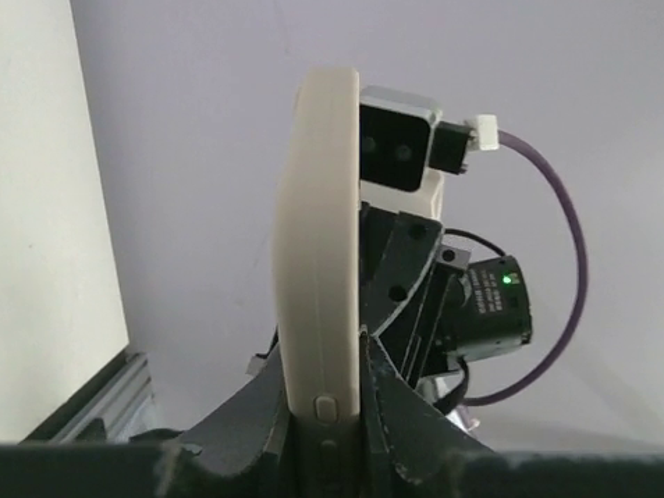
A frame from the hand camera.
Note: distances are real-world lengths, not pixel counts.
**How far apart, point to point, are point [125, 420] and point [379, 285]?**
26.7 inches.

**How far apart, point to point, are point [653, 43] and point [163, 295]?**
33.4 inches.

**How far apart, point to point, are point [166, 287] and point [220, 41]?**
15.2 inches.

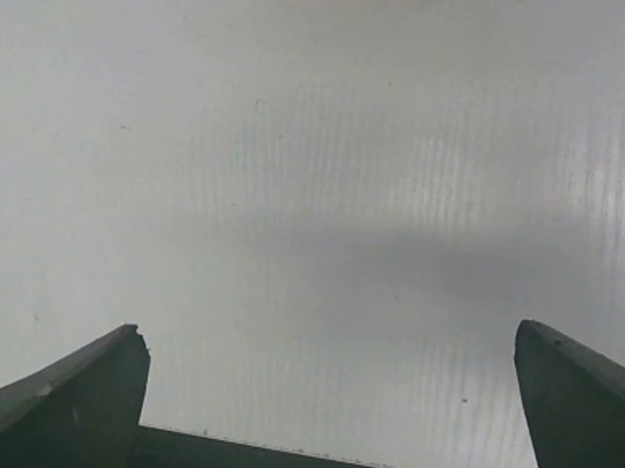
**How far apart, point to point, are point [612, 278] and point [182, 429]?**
7.5 inches.

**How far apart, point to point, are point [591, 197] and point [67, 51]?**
9.0 inches.

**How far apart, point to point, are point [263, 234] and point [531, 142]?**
4.4 inches.

